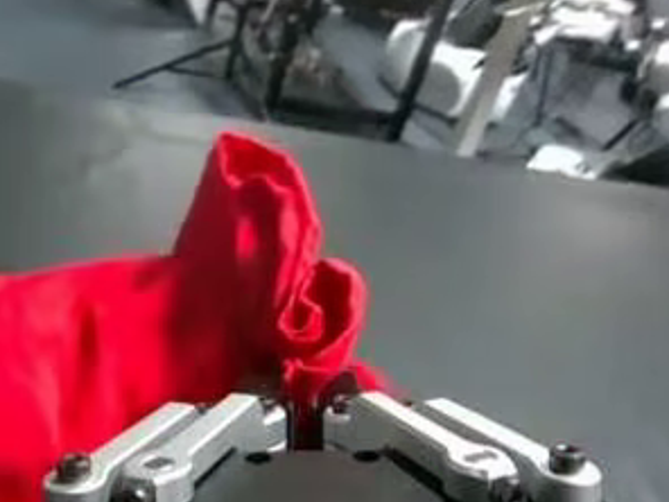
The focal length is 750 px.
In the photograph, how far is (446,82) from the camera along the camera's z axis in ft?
9.420

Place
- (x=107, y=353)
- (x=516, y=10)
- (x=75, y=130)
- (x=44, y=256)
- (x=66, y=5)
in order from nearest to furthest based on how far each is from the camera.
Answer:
(x=107, y=353)
(x=44, y=256)
(x=75, y=130)
(x=516, y=10)
(x=66, y=5)

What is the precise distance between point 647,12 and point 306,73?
1.420m

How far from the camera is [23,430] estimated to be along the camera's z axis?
10.54 inches

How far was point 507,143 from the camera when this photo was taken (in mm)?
3083

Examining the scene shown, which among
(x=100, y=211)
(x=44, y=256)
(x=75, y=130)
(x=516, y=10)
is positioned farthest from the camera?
(x=516, y=10)

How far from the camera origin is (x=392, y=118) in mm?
2749

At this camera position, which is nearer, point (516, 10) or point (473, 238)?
point (473, 238)

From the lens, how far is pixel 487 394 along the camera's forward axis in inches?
17.36

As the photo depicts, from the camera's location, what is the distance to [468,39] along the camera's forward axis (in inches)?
123.03

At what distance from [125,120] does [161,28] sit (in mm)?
2607

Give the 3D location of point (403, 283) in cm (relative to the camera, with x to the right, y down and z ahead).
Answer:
(4.5, 2.1, 50.5)

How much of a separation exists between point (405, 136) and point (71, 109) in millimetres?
2315

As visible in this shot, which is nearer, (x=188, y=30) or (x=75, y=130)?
(x=75, y=130)

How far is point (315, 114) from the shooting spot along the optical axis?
107.06 inches

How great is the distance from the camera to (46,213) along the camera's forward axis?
438 millimetres

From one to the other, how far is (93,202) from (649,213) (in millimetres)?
528

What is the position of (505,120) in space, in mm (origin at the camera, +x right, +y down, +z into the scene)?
(742, -573, 3310)

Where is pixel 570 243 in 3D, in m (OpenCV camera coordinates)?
(0.193, -0.007, 0.632)

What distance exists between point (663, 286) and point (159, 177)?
1.337 ft

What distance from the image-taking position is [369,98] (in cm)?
303.4

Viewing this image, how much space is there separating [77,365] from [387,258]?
271mm

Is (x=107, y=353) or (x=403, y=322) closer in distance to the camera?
(x=107, y=353)
